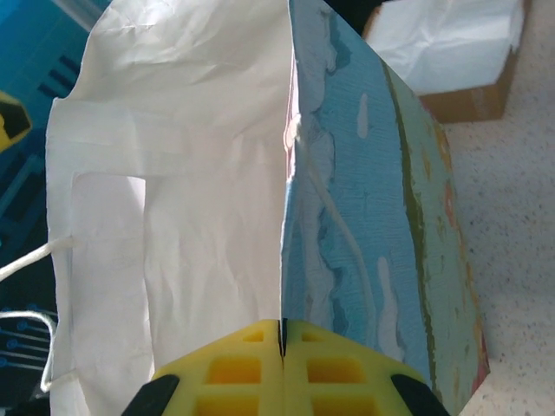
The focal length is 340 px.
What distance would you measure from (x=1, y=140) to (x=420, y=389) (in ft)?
0.815

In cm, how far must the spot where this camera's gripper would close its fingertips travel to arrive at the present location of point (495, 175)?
36.9

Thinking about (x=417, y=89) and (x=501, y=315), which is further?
(x=417, y=89)

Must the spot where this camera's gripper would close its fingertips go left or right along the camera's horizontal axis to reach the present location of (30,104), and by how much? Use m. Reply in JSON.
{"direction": "left", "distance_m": 0.529}

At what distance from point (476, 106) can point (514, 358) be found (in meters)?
0.270

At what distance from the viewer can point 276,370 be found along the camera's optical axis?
0.065 metres

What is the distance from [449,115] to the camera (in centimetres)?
42.0

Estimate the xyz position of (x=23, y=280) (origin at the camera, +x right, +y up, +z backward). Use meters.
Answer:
(-0.533, -0.144, -0.703)

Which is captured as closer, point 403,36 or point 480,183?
point 480,183

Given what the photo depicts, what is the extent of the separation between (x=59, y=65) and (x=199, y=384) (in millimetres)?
919

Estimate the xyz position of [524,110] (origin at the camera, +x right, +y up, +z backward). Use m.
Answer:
(0.280, 0.115, -0.383)

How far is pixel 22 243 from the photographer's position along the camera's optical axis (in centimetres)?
70.2

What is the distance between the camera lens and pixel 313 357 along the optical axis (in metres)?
0.070

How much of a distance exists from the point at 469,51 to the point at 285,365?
1.568 ft

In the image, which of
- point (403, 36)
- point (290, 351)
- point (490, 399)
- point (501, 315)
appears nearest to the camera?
point (290, 351)

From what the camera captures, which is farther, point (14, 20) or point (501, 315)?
point (14, 20)

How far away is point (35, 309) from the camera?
2.357 feet

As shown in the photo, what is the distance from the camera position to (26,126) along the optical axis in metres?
0.205

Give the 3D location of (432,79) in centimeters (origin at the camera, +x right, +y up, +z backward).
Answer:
(19.0, 16.4, -41.8)

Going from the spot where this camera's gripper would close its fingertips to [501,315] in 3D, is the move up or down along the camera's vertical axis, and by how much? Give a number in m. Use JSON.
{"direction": "down", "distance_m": 0.059}

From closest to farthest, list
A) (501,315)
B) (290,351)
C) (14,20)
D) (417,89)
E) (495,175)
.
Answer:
(290,351) < (501,315) < (495,175) < (417,89) < (14,20)

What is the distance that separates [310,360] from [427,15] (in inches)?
21.96

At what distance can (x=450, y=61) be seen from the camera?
422 millimetres

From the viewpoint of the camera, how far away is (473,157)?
1.287 feet

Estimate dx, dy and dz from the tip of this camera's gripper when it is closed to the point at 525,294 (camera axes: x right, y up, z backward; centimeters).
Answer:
(22.0, -4.0, -20.8)

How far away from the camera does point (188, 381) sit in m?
0.061

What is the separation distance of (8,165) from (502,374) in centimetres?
87.2
